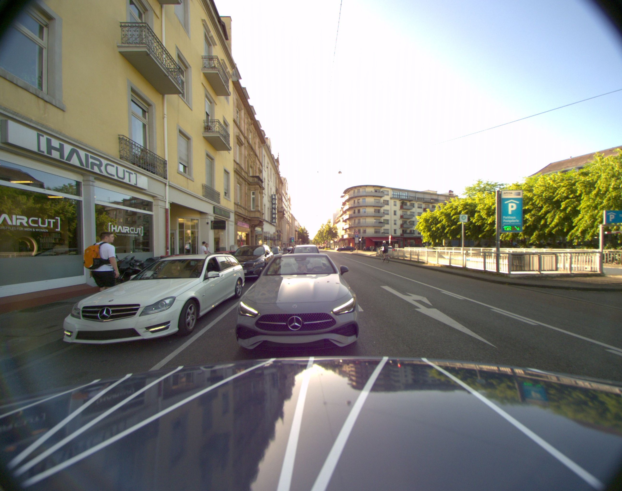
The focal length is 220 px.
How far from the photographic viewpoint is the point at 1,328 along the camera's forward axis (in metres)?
4.32

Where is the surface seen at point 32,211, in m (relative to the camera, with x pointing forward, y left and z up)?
(9.37, 11.98, 1.55)

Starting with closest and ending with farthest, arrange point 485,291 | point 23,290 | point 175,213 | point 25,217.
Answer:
1. point 23,290
2. point 485,291
3. point 25,217
4. point 175,213

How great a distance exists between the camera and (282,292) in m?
3.55

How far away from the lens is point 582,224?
577 inches

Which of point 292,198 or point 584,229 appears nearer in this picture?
point 584,229

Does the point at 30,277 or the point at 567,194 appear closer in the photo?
the point at 30,277

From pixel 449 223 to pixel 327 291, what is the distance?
31.6 m

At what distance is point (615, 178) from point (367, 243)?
47.4m

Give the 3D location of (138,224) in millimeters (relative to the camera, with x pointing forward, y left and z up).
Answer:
(9193, 7318, 991)

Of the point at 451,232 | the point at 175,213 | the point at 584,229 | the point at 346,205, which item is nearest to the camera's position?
the point at 175,213

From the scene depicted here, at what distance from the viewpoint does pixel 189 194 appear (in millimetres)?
11919

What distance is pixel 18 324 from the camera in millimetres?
4566

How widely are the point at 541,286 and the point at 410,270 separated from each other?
650 centimetres

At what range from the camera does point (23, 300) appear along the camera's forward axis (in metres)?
5.25

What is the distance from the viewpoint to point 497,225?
33.7 feet

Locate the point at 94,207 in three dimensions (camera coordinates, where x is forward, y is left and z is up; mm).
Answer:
(7051, 7022, 1313)

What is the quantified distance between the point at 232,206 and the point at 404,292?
51.8 ft

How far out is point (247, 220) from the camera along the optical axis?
2265 cm

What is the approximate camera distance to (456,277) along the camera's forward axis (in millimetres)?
11473

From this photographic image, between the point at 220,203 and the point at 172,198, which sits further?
the point at 220,203

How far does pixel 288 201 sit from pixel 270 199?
32.5 m

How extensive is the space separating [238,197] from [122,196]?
13.0 metres
